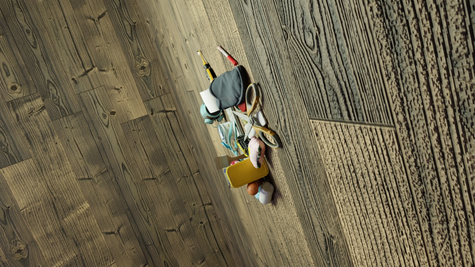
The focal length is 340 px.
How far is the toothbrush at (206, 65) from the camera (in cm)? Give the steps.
Opposite edges: (197, 51), (213, 79)
Physical size parallel to the image plane ≈ 12.8 cm
Size in pixels = √((213 - 197)² + (79 - 51)²) = 32 px
Distance = focal length · physical size / size in pixels = 340 · 12.8 / 32 = 136.0 cm
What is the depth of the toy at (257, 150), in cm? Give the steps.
Opposite edges: (256, 137), (256, 168)
Physical size parallel to the image plane ≈ 9.8 cm
Size in pixels = 168 - 137 = 31 px
Distance = focal length · physical size / size in pixels = 340 · 9.8 / 31 = 107.5 cm
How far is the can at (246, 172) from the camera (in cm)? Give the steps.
Opposite edges: (226, 178), (266, 162)
Physical size parallel to the image plane ≈ 14.8 cm
Size in pixels = √((266 - 226)² + (178 - 162)²) = 43 px
Distance = focal length · physical size / size in pixels = 340 · 14.8 / 43 = 117.0 cm
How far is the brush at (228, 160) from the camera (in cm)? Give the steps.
Opposite edges: (215, 163), (247, 156)
Physical size parallel to the image plane ≈ 11.7 cm
Size in pixels = √((247 - 215)² + (163 - 156)²) = 33 px
Distance = focal length · physical size / size in pixels = 340 · 11.7 / 33 = 120.5 cm
